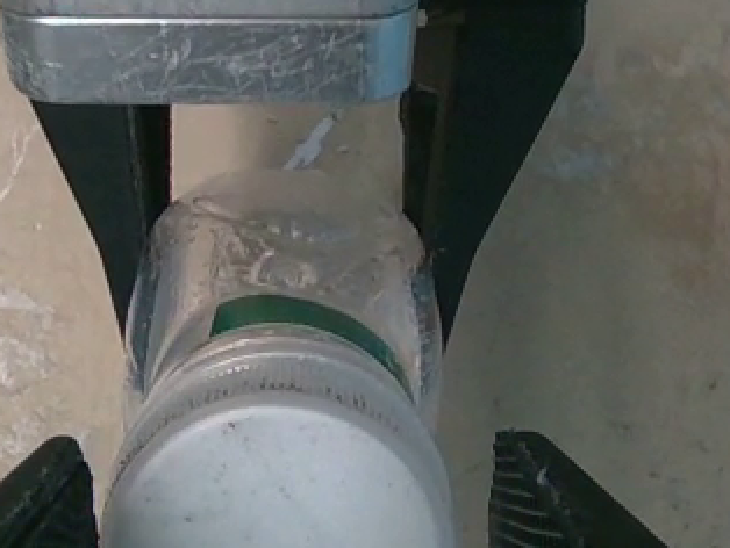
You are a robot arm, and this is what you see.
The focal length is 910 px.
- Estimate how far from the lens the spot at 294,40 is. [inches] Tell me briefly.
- In camera coordinates, the spot at 294,40 has a depth of 3.3 in.
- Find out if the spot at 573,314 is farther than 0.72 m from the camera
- no
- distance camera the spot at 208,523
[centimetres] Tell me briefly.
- From the lens, the spot at 208,523 is about 9.6 cm away.
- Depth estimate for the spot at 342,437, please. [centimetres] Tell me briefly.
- The distance from the camera to the spot at 342,437 is 9.6 cm.
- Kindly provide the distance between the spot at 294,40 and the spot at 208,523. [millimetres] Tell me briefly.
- The distance separating the spot at 294,40 and the spot at 208,523 is roughly 50 mm.
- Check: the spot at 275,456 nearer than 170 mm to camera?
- yes
